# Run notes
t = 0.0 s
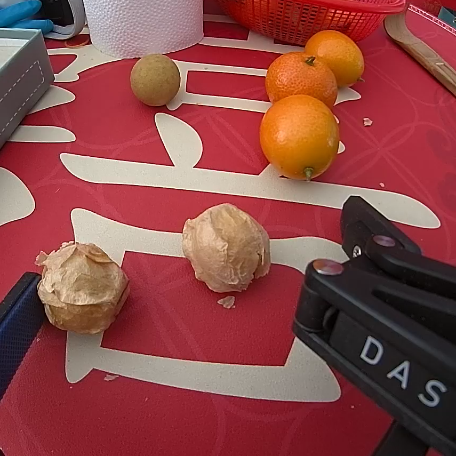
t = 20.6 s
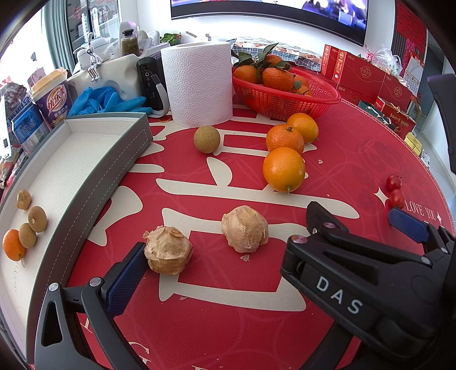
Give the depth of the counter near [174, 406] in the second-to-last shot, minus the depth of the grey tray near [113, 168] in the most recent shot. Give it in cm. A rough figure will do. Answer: -4 cm
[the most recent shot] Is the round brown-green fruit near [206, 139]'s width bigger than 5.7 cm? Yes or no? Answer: no
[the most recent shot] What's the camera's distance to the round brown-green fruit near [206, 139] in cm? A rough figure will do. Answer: 15 cm
